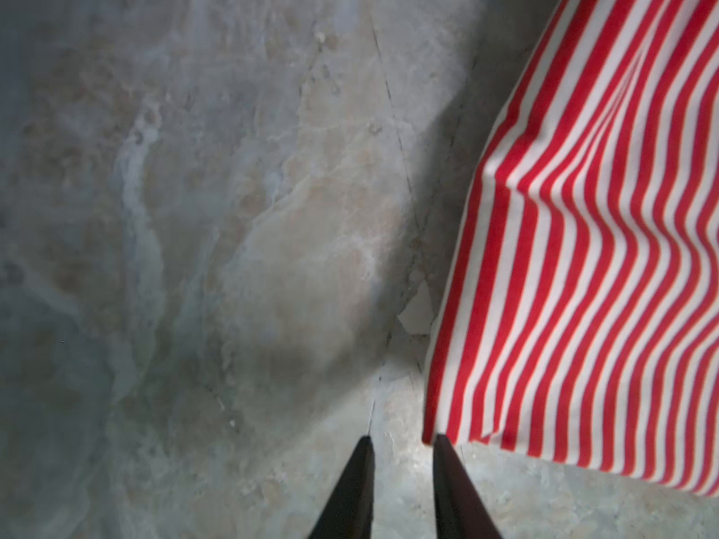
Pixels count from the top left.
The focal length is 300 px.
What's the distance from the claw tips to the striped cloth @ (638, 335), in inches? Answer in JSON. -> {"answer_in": 4.5}
